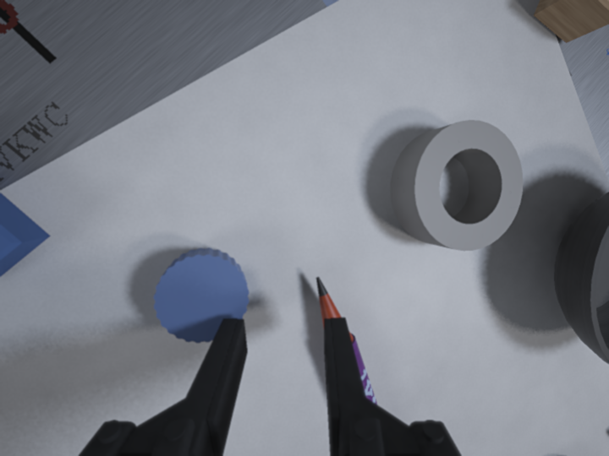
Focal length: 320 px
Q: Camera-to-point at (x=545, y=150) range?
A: Approximately 167 millimetres
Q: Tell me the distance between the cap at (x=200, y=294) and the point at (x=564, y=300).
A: Approximately 168 millimetres
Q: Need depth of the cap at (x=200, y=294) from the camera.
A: Approximately 112 millimetres
